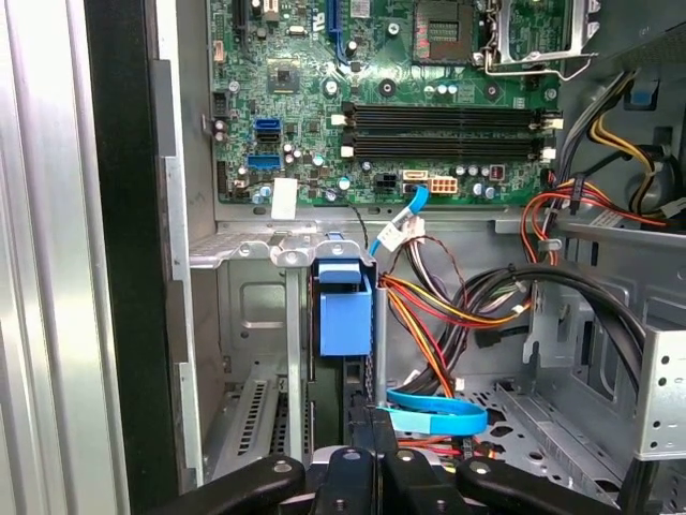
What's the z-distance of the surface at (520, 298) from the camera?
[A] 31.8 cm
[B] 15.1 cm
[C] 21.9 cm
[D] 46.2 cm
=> A
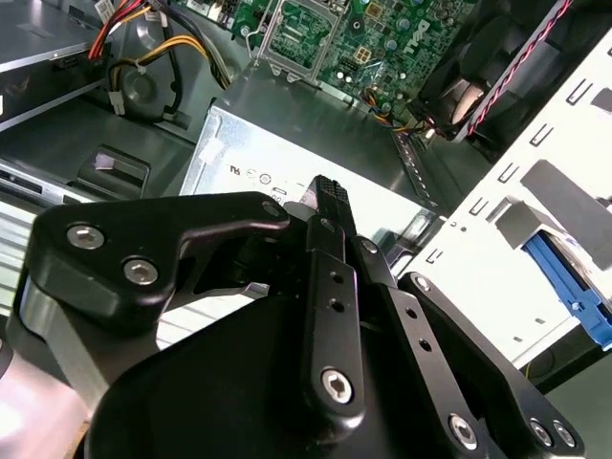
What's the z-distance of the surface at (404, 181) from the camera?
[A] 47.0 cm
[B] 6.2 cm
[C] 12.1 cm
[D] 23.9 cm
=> D
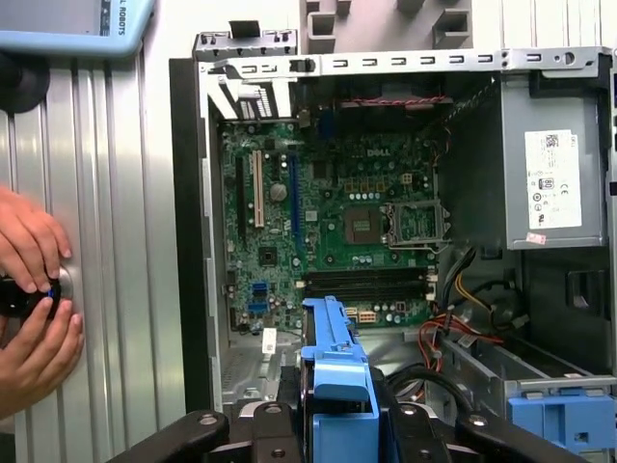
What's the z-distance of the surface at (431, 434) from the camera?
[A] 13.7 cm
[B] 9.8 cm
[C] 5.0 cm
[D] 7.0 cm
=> B
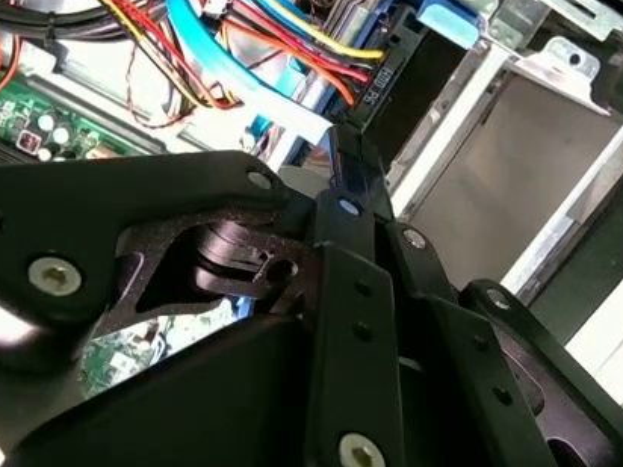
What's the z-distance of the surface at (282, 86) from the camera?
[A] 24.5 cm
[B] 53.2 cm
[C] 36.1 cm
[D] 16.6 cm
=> A
